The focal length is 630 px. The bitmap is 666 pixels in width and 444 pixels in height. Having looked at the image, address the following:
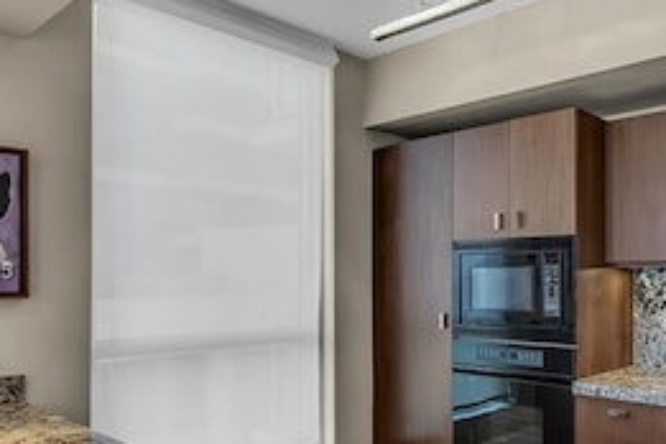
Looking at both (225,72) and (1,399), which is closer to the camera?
(1,399)

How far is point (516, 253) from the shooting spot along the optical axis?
3071 millimetres

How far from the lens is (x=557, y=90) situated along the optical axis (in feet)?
9.73

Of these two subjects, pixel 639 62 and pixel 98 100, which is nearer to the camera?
pixel 639 62

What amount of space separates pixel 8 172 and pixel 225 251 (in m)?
0.97

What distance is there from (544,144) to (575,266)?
62 cm

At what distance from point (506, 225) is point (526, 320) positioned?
49 centimetres

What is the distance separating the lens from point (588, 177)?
2.90 metres

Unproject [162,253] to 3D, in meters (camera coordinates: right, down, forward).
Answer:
(-0.73, 0.16, 3.24)

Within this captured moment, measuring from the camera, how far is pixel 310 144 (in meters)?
3.70

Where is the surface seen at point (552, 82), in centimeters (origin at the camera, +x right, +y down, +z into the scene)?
(103, -65, 285)

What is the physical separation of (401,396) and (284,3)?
85.1 inches

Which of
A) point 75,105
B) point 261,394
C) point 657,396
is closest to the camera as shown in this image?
point 657,396

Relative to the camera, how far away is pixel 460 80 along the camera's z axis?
3308mm

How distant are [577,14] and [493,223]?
3.51 feet

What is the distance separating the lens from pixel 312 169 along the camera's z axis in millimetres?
3706

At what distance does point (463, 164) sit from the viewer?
3374 millimetres

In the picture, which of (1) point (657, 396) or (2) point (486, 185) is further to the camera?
(2) point (486, 185)

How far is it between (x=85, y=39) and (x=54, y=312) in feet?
3.61

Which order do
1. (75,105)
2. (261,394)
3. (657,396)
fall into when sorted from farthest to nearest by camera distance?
1. (261,394)
2. (75,105)
3. (657,396)

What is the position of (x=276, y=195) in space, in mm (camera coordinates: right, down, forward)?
(-246, -128, 3575)

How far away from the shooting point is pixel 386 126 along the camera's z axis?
3.86 metres

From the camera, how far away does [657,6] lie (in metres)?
2.43
